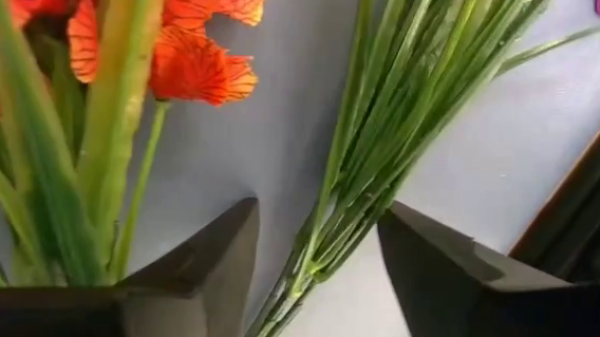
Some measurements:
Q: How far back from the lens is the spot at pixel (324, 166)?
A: 10.9 centimetres
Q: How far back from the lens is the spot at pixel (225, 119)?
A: 9.5 centimetres
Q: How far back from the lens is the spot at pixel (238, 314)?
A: 8.0 centimetres
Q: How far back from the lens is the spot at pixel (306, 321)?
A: 13.4 centimetres
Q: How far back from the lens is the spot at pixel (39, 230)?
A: 7.1 centimetres
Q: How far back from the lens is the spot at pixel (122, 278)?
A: 8.2 centimetres
